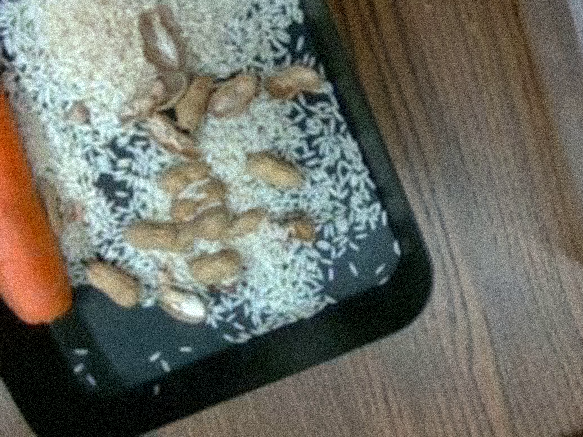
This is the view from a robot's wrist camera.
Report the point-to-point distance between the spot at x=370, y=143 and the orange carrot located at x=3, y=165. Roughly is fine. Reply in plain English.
I get 16cm.
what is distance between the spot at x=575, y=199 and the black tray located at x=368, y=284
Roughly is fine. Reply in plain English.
It comes to 10cm.
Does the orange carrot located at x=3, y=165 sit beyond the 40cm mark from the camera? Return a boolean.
false
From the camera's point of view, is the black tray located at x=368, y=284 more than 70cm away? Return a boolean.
false
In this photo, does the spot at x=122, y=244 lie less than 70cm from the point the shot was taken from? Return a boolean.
true
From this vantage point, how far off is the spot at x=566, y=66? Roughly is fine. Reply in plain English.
Approximately 30cm.
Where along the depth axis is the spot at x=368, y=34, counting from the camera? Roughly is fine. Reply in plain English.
The depth is 32cm.
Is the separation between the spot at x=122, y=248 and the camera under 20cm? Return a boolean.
false
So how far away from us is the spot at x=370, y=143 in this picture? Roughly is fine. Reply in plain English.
The depth is 33cm.
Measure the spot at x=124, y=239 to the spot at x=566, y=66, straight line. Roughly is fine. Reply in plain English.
I'd say 20cm.
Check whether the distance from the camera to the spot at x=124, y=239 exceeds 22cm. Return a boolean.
true
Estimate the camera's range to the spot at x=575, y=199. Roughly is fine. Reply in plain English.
33cm or so.
